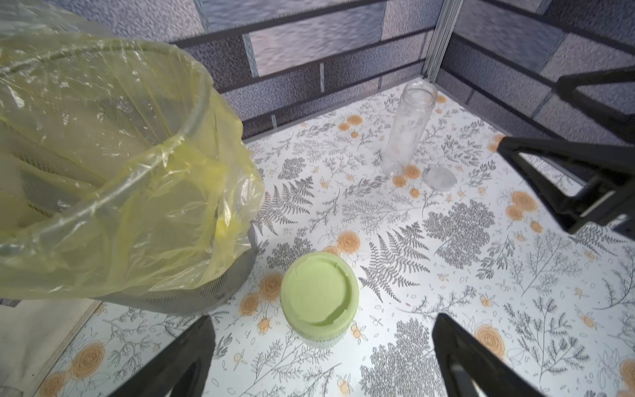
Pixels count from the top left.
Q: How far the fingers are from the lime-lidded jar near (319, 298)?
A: 0.14 meters
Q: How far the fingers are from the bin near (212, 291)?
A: 0.27 meters
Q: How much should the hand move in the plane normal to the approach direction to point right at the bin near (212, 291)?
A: left 0.15 meters / down 0.16 meters
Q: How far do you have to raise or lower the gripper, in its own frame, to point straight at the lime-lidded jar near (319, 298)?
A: down 0.10 meters
